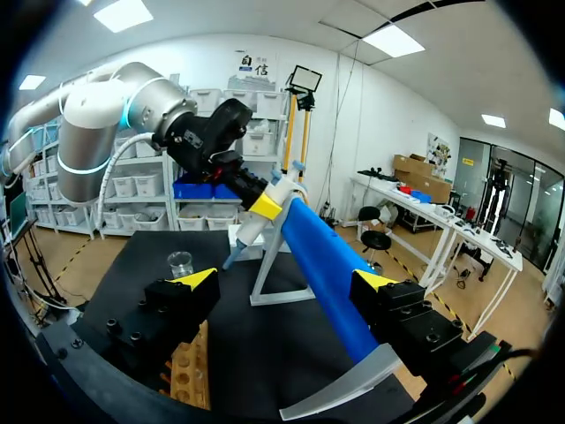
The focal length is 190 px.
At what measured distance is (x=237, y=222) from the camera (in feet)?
6.668

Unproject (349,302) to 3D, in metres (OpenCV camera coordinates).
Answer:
(0.055, 0.084, 0.141)

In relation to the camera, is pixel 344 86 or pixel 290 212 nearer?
pixel 290 212

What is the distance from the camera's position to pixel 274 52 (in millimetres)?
1814

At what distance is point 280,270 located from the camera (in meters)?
0.531

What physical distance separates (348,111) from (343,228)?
5.671 ft

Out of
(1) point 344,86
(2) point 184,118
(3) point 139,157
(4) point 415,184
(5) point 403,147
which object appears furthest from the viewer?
(5) point 403,147

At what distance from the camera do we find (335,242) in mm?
192

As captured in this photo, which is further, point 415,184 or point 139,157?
point 415,184

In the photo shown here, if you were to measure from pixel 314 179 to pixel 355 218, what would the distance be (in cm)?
99.2

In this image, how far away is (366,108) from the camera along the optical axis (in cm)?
241.5

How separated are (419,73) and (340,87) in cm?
144.0

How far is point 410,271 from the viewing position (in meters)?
1.659

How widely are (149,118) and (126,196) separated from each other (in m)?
2.060

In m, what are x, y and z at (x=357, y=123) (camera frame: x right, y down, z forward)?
(1.062, -1.247, 2.465)

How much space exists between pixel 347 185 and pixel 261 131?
5.645ft

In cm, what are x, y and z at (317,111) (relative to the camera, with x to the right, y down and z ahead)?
(41.6, -126.8, 225.4)

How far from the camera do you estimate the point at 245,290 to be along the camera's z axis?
44.1cm

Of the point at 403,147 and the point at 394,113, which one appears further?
the point at 403,147

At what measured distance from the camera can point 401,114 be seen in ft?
8.566

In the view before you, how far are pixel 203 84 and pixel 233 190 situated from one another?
2.309 m

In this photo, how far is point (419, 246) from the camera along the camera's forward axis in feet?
7.193

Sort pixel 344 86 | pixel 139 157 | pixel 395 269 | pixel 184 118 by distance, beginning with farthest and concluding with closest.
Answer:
pixel 344 86 > pixel 395 269 > pixel 139 157 > pixel 184 118
